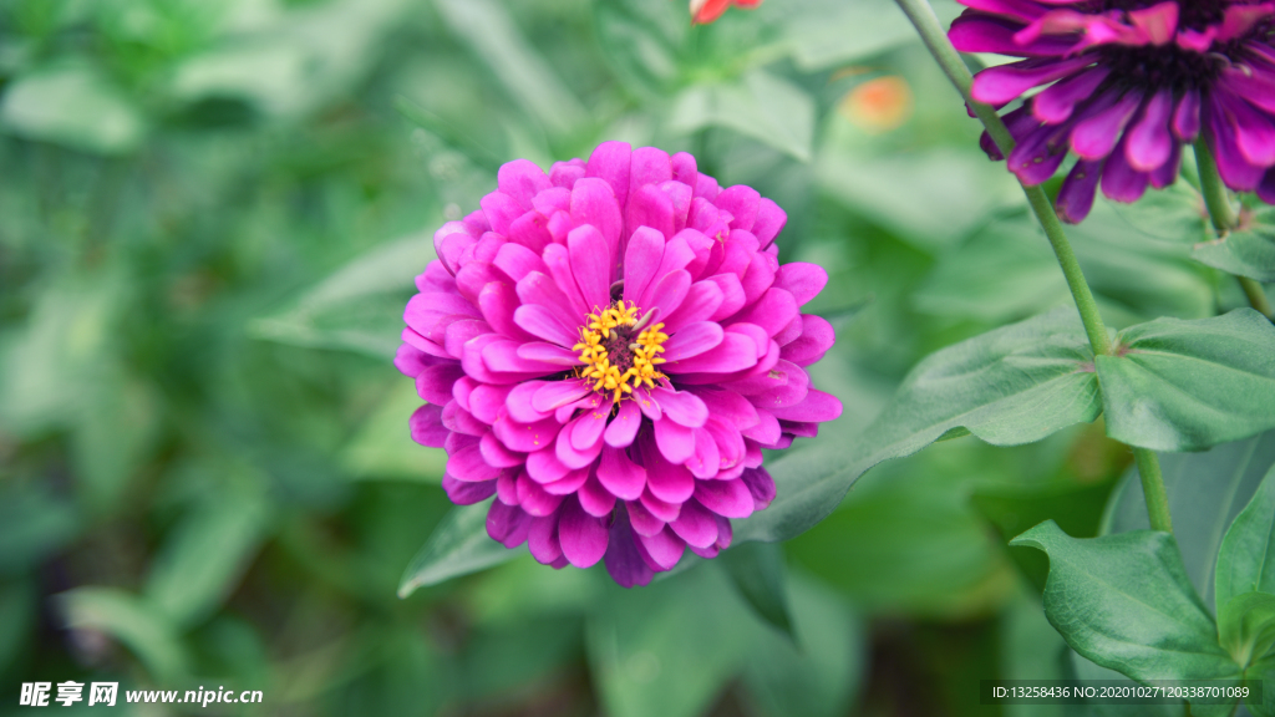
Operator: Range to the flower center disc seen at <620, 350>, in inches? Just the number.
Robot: 7
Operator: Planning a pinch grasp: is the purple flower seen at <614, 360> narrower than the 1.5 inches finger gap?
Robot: nope
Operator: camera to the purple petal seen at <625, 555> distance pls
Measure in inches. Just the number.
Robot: 7
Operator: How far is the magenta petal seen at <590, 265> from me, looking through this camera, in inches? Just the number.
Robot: 6
